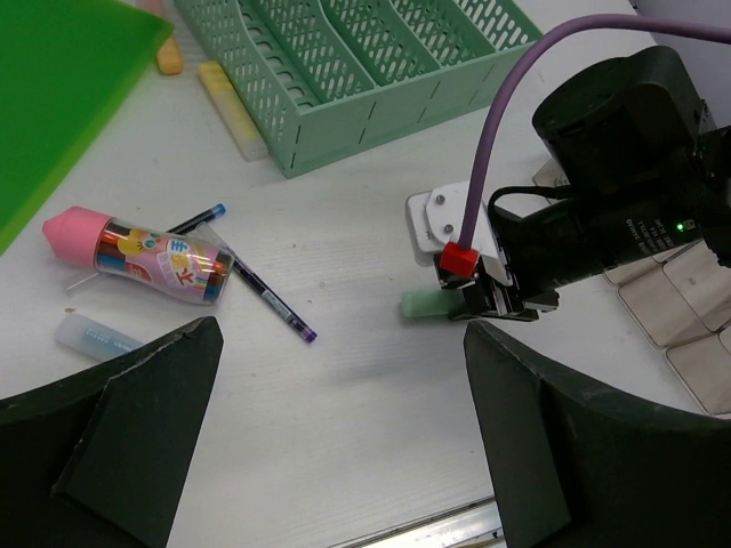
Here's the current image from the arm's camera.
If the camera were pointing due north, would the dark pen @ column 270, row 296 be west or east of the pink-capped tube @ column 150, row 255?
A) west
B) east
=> B
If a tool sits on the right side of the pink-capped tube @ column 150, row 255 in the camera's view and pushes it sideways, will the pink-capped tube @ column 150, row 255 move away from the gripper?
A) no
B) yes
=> B
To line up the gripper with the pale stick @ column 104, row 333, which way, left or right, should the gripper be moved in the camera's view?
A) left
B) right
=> A
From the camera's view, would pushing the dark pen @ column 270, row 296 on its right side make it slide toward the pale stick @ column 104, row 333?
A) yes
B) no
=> A
